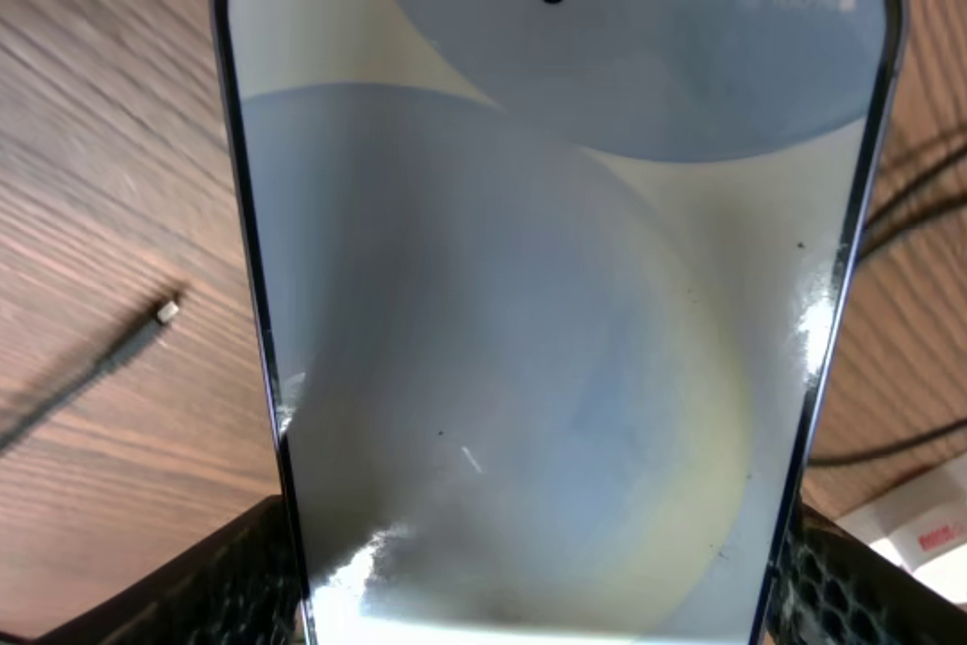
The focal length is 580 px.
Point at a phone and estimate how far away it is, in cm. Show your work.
Location: (554, 178)
Edges: (258, 321), (837, 321)
Span in the image = 837 - 258 = 579 px
Physical span ≈ 7.4 cm
Distance = focal length × physical span / span in the image = 580 × 7.4 / 579 = 7.4 cm
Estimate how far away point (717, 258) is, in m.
0.07
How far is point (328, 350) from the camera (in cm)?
7.7
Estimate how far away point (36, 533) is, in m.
0.25
